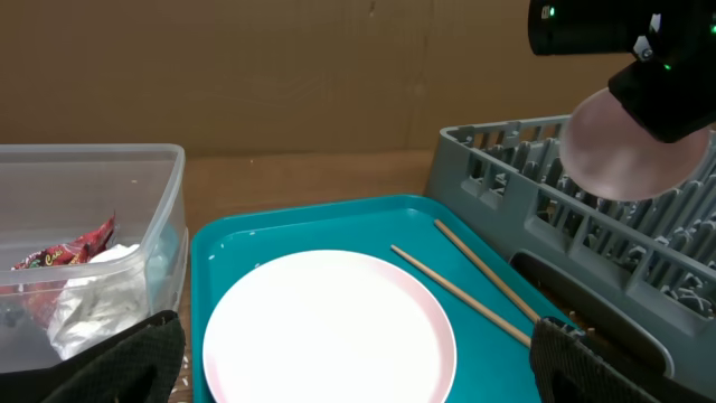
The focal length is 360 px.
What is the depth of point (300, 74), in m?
0.556
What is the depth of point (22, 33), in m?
0.447
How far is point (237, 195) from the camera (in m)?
0.482
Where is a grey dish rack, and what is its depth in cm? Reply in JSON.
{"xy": [624, 253], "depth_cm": 30.3}
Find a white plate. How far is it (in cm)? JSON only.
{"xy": [329, 330], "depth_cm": 29.8}
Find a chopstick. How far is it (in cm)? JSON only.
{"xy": [449, 286], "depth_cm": 35.4}
